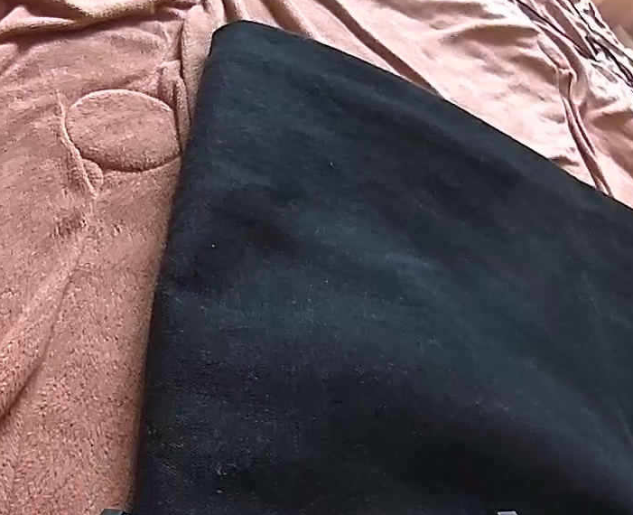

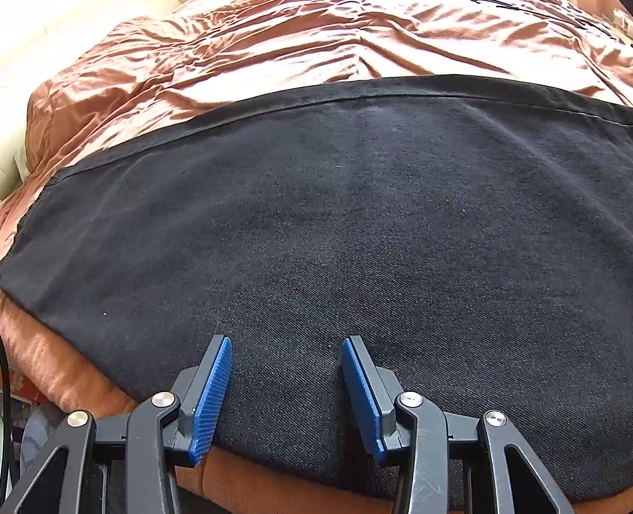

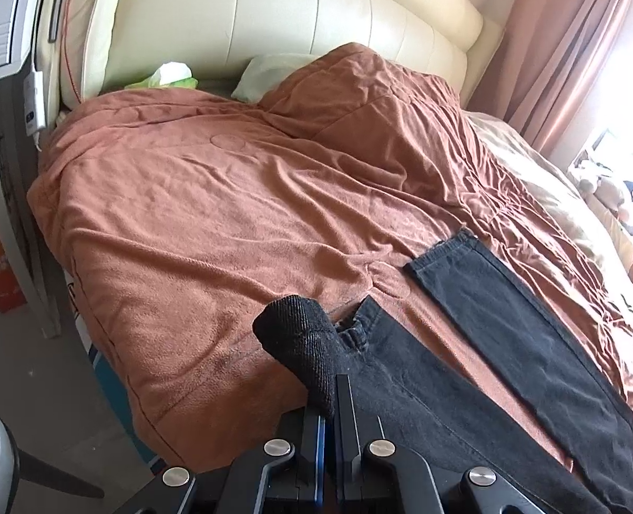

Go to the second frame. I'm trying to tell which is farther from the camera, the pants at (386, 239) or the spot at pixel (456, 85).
The spot at pixel (456, 85)
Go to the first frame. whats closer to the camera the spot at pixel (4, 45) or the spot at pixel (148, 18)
The spot at pixel (4, 45)
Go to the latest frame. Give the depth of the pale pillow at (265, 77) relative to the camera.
0.577 meters
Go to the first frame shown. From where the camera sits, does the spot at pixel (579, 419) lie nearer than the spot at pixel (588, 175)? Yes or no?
Yes
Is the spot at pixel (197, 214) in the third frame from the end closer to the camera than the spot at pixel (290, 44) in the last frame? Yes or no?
Yes
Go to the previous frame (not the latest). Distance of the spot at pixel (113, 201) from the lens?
0.253 meters
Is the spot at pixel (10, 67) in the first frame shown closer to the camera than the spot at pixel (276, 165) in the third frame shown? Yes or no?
Yes
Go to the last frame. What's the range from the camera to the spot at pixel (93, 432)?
0.522 meters
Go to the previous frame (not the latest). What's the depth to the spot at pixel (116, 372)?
0.144 meters
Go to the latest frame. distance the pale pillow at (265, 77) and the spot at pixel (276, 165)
0.277 meters
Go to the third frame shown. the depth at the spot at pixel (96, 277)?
0.217 meters
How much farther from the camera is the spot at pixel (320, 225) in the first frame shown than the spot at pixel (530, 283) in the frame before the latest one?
0.102 meters
